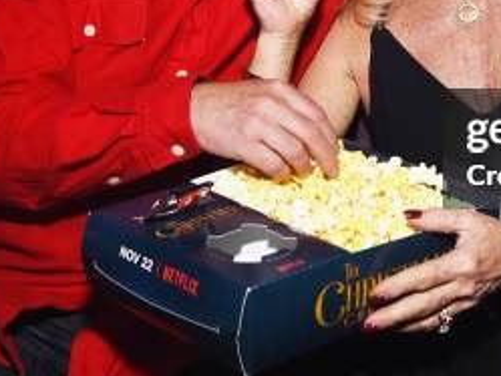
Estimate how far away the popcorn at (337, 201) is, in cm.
133.7
